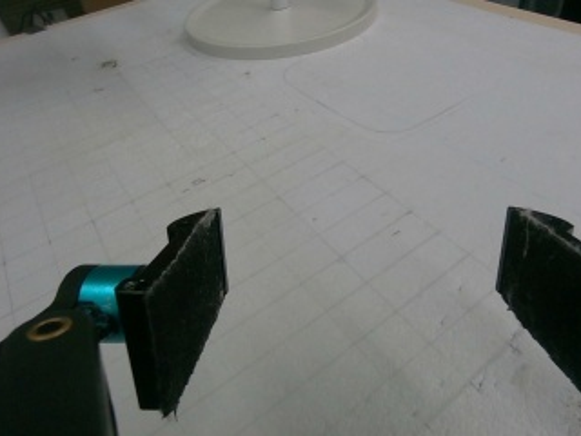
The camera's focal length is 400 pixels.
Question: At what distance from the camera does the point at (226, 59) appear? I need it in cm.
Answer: About 37.8 cm.

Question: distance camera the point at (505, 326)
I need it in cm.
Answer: About 15.5 cm.

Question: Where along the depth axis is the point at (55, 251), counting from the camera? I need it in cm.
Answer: About 22.7 cm.

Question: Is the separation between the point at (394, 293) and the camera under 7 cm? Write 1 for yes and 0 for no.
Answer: 0

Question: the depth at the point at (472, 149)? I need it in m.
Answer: About 0.235 m.

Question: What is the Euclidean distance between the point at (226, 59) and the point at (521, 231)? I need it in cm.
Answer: About 34.8 cm.

